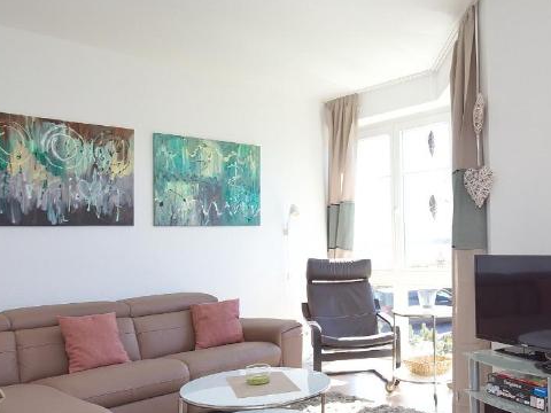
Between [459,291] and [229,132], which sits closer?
[459,291]

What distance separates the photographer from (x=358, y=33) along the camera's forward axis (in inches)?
162

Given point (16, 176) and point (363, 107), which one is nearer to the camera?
point (16, 176)

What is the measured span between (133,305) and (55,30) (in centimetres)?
207

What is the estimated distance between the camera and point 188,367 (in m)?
3.68

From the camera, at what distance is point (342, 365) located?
512 cm

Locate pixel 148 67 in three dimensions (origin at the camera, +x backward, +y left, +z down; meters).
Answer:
(-4.89, 1.03, -1.16)

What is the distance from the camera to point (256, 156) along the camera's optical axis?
17.9 ft

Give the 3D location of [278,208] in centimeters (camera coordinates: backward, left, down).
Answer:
(-561, -6, 3)

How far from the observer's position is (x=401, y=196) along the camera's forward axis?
18.0ft

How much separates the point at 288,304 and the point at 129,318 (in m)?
1.89

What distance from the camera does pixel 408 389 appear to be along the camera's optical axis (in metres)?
4.19

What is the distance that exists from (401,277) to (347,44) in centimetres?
234

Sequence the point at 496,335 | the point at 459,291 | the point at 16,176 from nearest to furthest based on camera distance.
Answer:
the point at 496,335 < the point at 459,291 < the point at 16,176

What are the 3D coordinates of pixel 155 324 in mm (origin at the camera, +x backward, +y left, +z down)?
(-4204, 865, 885)

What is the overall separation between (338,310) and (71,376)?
217cm

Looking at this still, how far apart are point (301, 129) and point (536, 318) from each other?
12.1 feet

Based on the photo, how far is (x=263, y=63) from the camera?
4895 mm

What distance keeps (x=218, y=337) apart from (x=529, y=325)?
2.38 m

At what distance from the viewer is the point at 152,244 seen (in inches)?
188

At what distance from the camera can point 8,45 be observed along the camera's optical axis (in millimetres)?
4245

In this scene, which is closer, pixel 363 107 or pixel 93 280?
pixel 93 280

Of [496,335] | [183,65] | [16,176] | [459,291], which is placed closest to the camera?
[496,335]
